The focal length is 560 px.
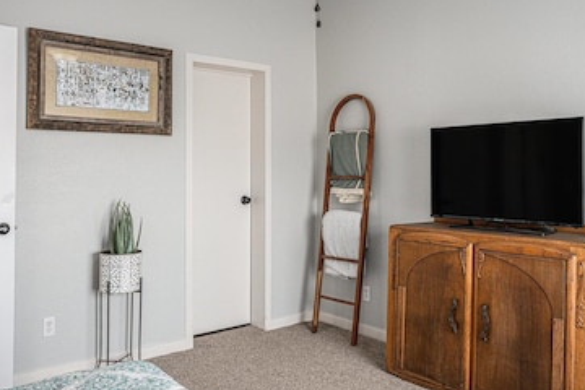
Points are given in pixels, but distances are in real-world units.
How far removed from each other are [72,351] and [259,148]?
188 cm

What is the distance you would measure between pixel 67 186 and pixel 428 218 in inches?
89.3

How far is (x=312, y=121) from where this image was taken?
4546 millimetres

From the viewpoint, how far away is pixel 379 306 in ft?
13.4

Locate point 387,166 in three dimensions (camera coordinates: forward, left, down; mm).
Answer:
(4023, -689, -205)

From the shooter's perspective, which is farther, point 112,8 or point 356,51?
point 356,51

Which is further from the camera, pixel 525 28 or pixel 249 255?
pixel 249 255

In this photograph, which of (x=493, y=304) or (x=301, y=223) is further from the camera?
(x=301, y=223)

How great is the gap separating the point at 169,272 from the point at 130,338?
474mm

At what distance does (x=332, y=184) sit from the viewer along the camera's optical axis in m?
4.34

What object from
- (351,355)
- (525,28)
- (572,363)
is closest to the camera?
(572,363)

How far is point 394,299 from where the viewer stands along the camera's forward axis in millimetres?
3378

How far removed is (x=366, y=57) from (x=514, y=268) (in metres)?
2.03

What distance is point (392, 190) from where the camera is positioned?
3.99 metres

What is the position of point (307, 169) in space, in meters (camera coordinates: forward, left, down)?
(4.52, -0.13, -0.20)

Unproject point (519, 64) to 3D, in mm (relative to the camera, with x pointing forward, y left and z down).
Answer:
(3249, -1343, -773)

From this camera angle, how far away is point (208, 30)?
3.93 m

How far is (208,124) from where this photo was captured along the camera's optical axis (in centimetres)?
421

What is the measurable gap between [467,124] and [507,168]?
0.61 meters

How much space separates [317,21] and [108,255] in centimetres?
243

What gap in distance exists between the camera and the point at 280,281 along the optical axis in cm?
441

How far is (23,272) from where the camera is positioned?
323cm

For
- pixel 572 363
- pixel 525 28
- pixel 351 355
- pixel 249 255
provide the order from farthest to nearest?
pixel 249 255 → pixel 351 355 → pixel 525 28 → pixel 572 363
